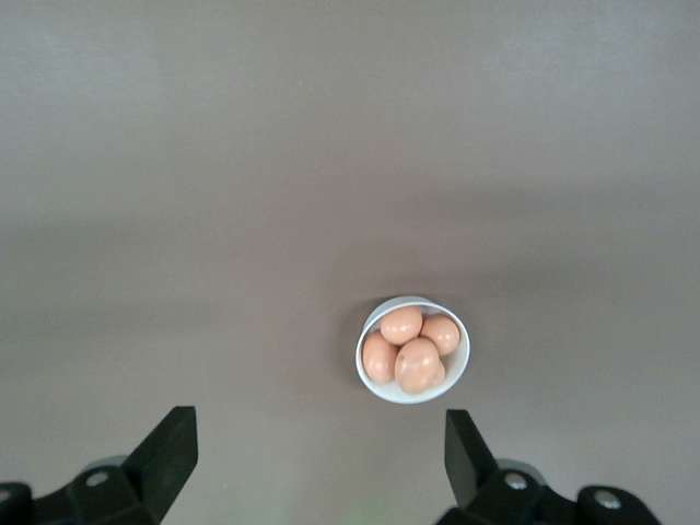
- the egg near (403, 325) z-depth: 42 centimeters
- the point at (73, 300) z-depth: 44 centimeters
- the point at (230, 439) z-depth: 50 centimeters
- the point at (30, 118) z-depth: 38 centimeters
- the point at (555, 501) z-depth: 10 centimeters
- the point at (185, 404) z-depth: 48 centimeters
